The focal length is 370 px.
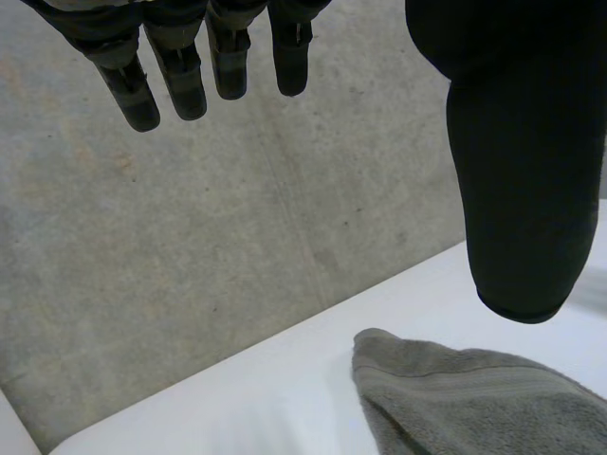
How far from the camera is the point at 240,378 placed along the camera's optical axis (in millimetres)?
656

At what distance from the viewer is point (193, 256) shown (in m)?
0.685

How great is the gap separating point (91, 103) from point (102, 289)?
1.026ft

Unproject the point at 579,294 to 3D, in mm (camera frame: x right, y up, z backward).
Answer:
(406, -94, -546)

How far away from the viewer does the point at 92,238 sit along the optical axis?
628mm

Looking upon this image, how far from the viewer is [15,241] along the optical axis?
59.2cm

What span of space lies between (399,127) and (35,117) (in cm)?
65.9

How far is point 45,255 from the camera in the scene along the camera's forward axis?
0.609 metres

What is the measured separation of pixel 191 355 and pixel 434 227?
585 mm

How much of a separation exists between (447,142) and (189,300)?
0.639 meters

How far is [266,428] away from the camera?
0.532 meters

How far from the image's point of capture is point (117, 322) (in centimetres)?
65.8

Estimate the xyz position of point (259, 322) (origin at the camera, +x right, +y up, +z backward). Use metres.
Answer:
(-0.089, -0.183, -0.740)

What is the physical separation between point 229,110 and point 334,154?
0.723 ft

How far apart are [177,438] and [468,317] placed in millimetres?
491

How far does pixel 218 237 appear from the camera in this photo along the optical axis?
69.5 cm

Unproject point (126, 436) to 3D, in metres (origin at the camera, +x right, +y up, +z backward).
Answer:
(-0.291, -0.337, -0.604)

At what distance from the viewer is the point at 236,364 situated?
27.49 inches
